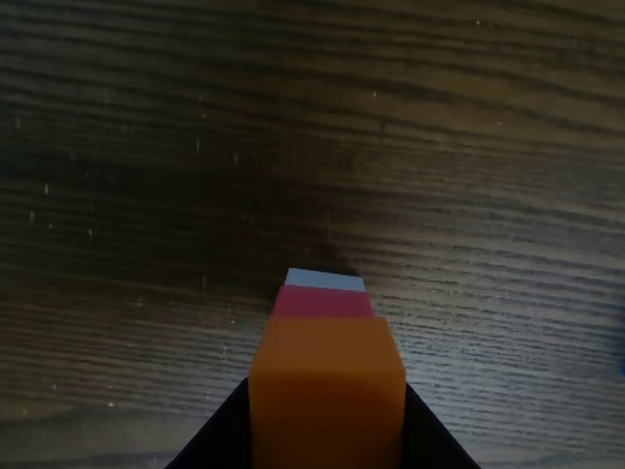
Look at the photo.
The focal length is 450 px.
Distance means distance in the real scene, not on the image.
[INFO] Euclidean pixel (48, 373)–pixel (592, 363): 0.20 m
[INFO] pixel (501, 391) depth estimate: 0.16 m
[INFO] camera range to pixel (310, 179): 0.15 m
[INFO] line length pixel (530, 352) to pixel (541, 74): 0.10 m
